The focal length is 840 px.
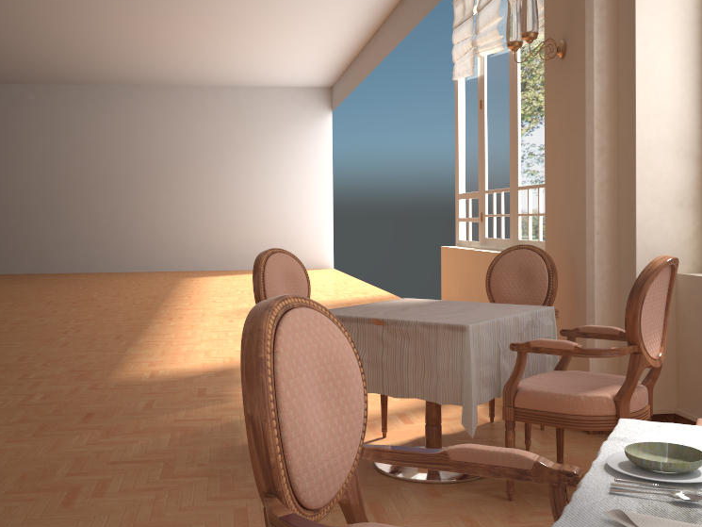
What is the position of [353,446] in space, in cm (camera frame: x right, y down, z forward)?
(0, 35, 161)

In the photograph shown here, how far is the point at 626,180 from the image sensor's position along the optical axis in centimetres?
405

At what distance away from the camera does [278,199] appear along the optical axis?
18236 millimetres

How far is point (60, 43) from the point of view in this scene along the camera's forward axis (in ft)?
44.1

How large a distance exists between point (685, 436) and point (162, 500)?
2246 millimetres

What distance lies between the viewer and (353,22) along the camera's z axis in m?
12.3

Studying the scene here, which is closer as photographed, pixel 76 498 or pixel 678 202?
pixel 76 498

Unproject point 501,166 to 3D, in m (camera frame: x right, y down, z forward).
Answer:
(1.25, -0.80, 6.93)

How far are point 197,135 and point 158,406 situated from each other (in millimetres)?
13740

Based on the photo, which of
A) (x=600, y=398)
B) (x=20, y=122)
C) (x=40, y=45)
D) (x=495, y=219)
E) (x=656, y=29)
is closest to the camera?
(x=600, y=398)

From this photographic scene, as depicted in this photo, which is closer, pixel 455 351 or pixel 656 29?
pixel 455 351

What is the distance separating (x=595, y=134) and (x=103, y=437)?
2.85m

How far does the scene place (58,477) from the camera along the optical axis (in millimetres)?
3507

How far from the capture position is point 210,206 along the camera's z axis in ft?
59.2

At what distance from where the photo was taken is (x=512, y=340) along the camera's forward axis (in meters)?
3.37

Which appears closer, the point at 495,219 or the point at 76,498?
the point at 76,498

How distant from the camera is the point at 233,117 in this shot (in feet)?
59.0

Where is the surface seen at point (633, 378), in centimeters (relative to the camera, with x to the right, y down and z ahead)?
(100, 41, 300)

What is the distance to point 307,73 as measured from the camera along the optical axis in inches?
650

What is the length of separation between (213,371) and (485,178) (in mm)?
2989

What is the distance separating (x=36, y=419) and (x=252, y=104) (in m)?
14.2

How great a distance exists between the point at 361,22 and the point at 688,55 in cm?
884

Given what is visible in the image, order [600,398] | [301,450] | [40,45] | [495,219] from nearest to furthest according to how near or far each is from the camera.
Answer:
[301,450]
[600,398]
[495,219]
[40,45]
